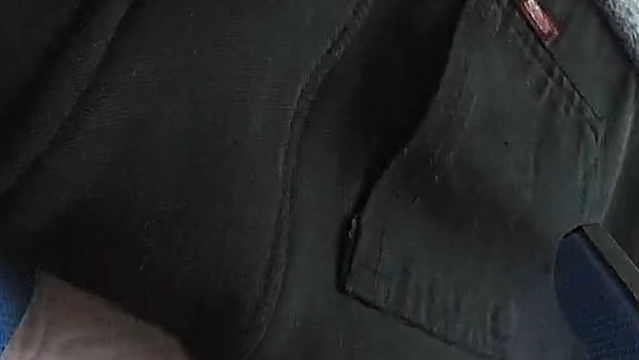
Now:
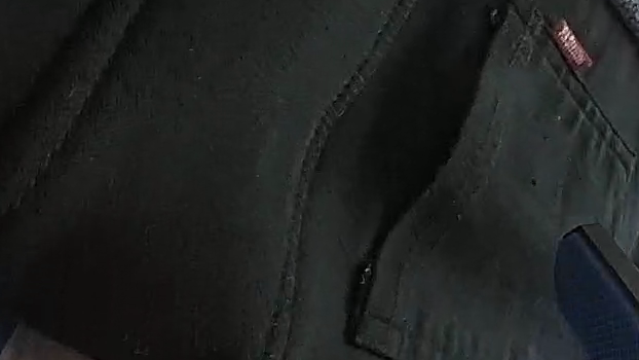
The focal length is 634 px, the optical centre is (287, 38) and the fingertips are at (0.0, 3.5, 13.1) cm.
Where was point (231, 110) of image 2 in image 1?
[217, 73]
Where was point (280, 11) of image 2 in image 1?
out of view
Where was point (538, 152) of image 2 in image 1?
[510, 117]
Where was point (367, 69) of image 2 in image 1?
[346, 37]
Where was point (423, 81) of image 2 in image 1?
[397, 54]
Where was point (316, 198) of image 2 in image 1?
[304, 155]
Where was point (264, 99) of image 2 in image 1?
[254, 65]
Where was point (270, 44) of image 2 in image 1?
[251, 13]
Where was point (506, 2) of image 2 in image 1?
out of view
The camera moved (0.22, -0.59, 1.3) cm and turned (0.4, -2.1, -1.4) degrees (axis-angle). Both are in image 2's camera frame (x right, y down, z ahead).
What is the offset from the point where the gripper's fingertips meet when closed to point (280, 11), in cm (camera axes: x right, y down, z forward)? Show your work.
Same point in image 1: out of view, so can't triangulate
Estimated depth ≈ 11.9 cm
Right of the camera = (x - centre x) × depth / focal length = (280 - 287) × 11.9 / 634 = -0.1 cm
Down from the camera = (y - centre y) × depth / focal length = (11 - 38) × 11.9 / 634 = -0.5 cm
From the fingertips = (right, down, depth) - fingertips = (-0.1, -0.5, 11.9) - (0.0, 3.5, 13.1) = (-0.1, -4.0, -1.2) cm
Between the fingers? no
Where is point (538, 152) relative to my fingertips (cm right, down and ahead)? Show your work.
Same point in image 1: (510, 117)
Lens distortion: too large to triangulate
Estimated depth ≈ 17.2 cm
Right of the camera ≈ 7.3 cm
Down from the camera ≈ 3.3 cm
From the fingertips = (right, down, depth) - fingertips = (7.3, 3.3, 17.2) - (0.0, 3.5, 13.1) = (7.3, -0.2, 4.1) cm
Between the fingers? no
